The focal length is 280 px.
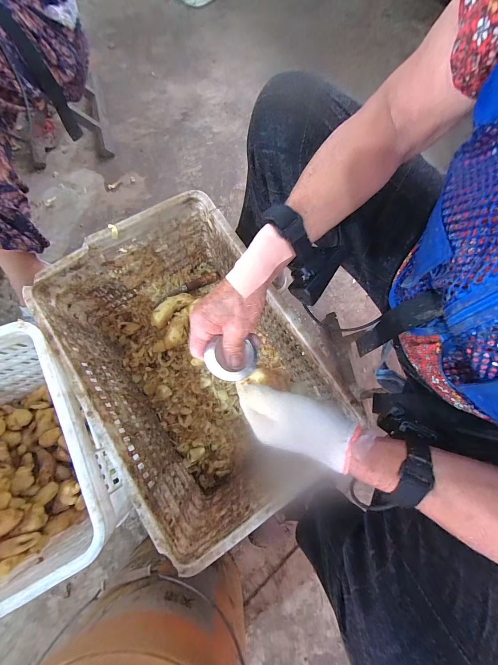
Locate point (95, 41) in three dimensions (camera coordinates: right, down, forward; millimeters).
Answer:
(-531, -1004, 961)

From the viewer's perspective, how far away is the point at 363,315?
743 mm

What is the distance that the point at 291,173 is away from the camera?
1.114 ft

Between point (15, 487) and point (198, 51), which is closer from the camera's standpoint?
point (15, 487)

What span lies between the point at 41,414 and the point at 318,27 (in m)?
1.558

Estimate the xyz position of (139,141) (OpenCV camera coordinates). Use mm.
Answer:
(-342, -596, 868)

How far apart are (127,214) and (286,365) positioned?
2.074ft

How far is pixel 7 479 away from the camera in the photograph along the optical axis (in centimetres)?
53.3

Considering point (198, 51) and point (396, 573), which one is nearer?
point (396, 573)

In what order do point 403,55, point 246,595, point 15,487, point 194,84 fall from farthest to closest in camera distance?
point 403,55
point 194,84
point 246,595
point 15,487

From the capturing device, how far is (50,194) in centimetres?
81.4

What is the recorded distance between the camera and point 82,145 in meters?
0.854

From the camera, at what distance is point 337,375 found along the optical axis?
1.448 feet

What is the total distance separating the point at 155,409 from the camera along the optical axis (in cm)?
65.6

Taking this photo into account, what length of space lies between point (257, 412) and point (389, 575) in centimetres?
18.5

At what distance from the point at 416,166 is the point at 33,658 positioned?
111.3 centimetres

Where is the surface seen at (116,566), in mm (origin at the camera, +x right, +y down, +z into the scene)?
(-288, 509, 605)

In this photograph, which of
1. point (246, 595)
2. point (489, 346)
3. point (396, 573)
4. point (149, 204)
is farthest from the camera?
point (149, 204)

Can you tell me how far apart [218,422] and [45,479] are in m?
0.380

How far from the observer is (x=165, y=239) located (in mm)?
566

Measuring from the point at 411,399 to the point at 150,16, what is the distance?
151.9cm

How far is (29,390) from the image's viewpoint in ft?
2.180

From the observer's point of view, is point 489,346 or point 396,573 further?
point 396,573
